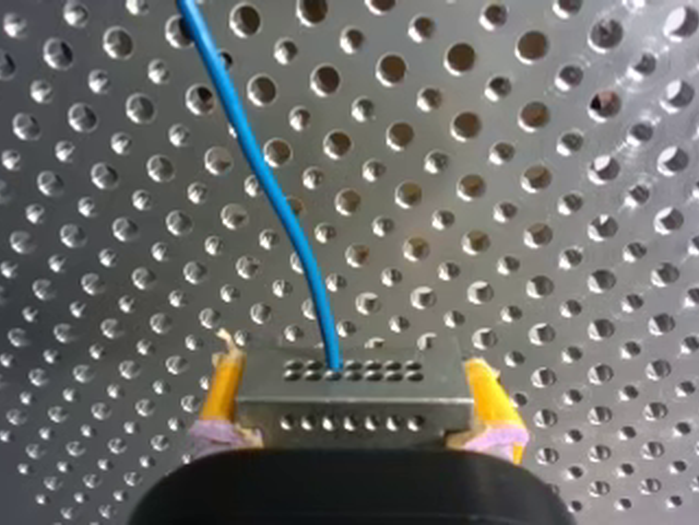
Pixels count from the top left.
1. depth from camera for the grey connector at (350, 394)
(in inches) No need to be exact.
5 in
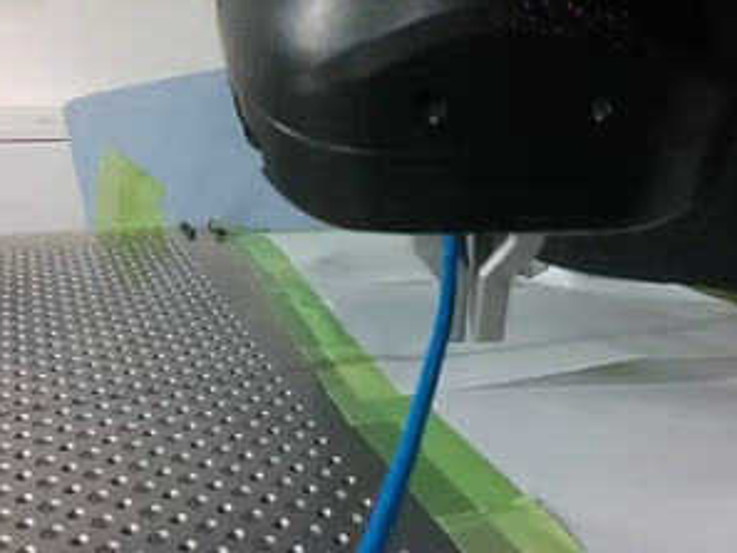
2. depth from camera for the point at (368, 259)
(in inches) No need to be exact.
29 in
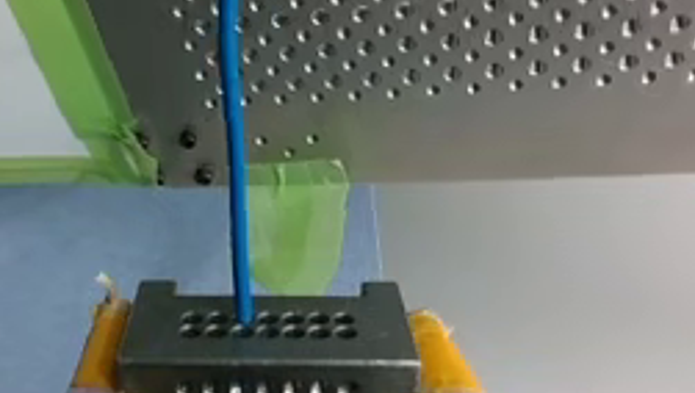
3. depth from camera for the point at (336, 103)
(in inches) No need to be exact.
18 in
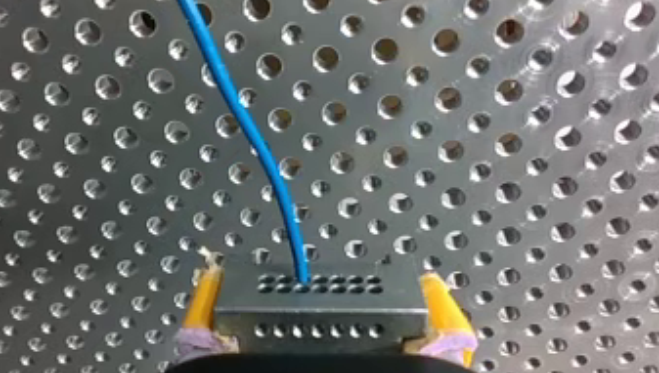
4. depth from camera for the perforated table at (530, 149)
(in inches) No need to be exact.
8 in
